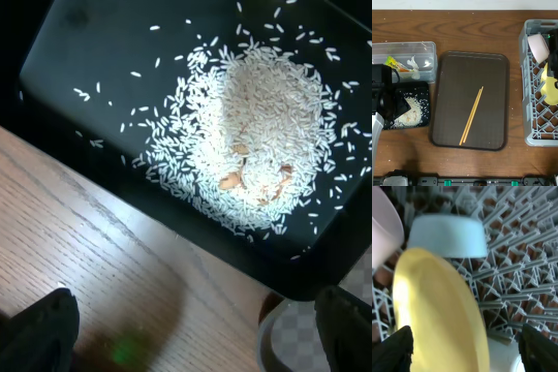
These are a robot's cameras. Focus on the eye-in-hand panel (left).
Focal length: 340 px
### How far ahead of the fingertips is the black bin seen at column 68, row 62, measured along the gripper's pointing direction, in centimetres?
17.6cm

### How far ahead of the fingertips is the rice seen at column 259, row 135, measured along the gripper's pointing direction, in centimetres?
15.6cm

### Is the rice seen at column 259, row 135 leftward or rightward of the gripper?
Right

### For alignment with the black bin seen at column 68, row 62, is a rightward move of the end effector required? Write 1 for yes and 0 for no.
0

